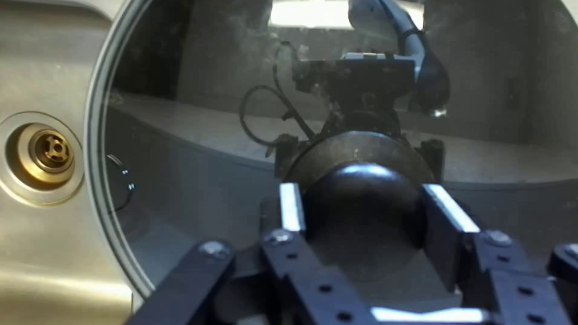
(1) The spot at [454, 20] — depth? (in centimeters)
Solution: 20.4cm
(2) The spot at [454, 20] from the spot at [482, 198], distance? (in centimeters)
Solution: 8.7cm
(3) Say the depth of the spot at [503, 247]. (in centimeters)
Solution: 12.4cm
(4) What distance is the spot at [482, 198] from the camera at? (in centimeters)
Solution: 22.3cm
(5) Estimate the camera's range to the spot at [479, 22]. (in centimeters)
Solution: 20.4cm
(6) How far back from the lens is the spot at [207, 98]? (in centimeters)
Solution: 21.8cm
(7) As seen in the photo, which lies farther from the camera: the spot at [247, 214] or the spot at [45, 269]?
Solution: The spot at [45, 269]
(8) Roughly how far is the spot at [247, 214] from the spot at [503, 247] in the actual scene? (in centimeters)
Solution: 13.1cm
